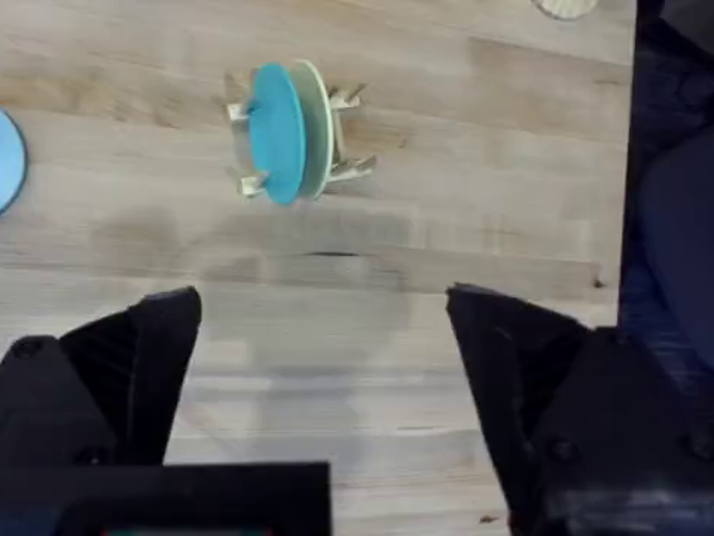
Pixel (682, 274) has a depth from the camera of 119.7 cm.
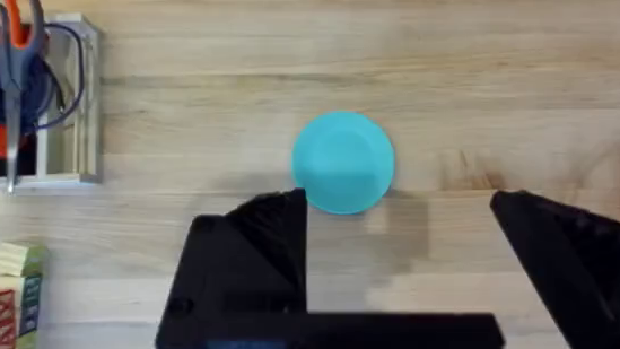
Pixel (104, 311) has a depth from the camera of 44.4 cm.
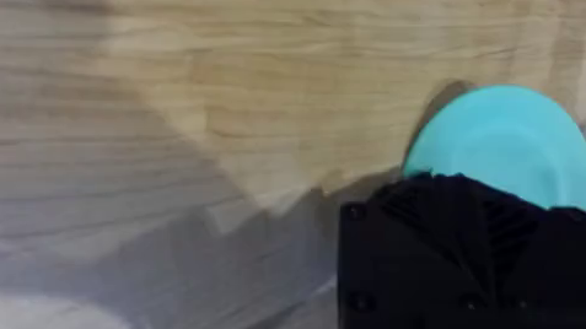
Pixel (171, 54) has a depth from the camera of 12.5 cm.
